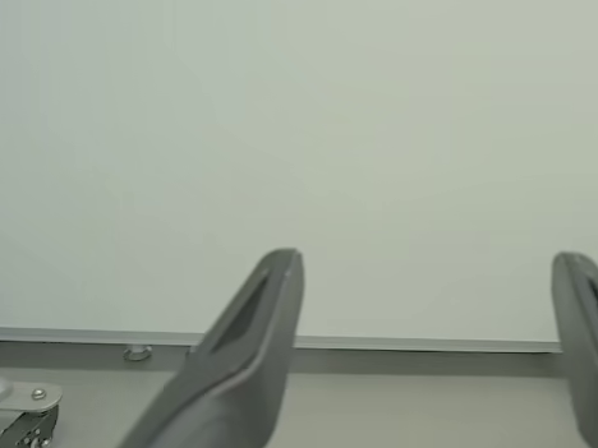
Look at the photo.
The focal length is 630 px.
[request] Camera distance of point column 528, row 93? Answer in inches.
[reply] The depth is 29.1 in.
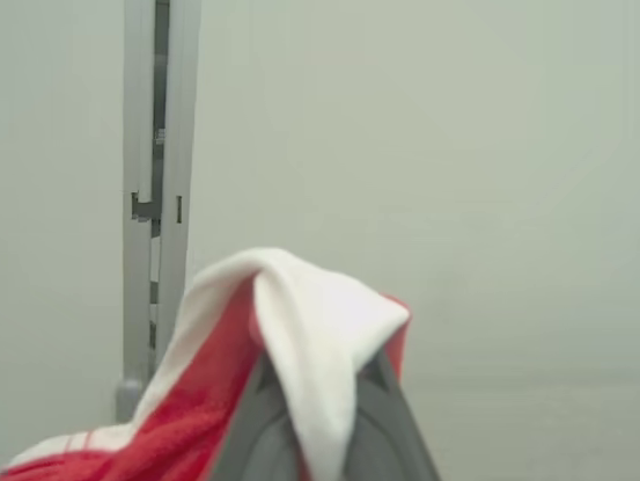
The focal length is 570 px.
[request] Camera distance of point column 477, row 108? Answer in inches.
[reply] The depth is 32.1 in.
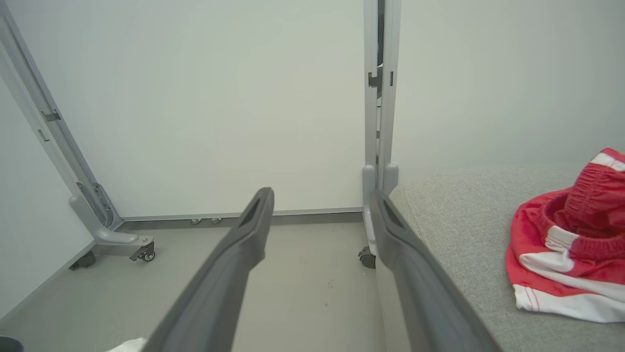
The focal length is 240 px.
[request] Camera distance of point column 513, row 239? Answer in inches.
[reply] The depth is 10.0 in.
